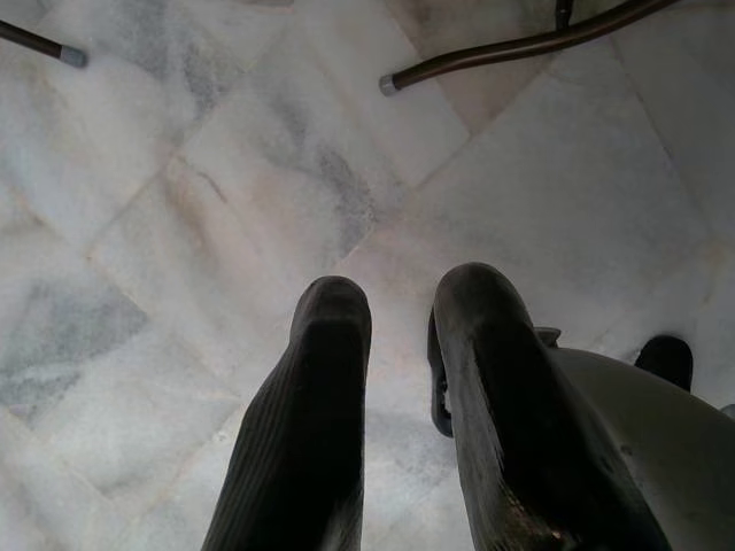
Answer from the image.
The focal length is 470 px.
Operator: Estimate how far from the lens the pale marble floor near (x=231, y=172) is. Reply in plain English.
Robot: The distance between the lens and the pale marble floor near (x=231, y=172) is 0.669 meters.
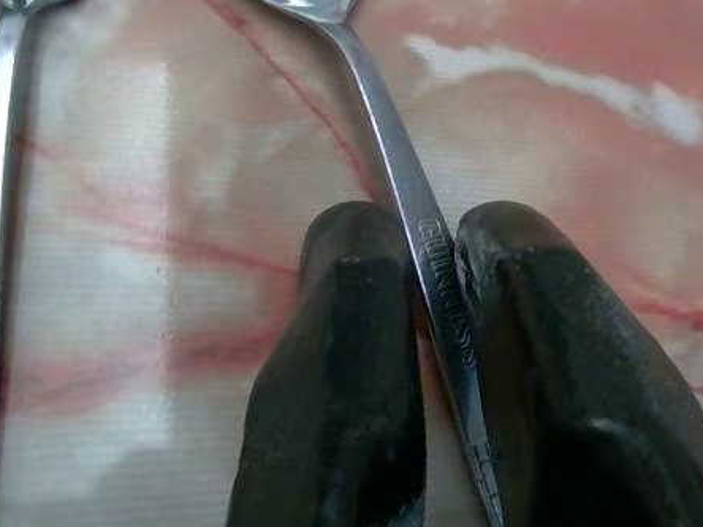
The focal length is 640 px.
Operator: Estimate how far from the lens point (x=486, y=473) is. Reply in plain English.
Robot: The distance between the lens and point (x=486, y=473) is 0.094 meters.
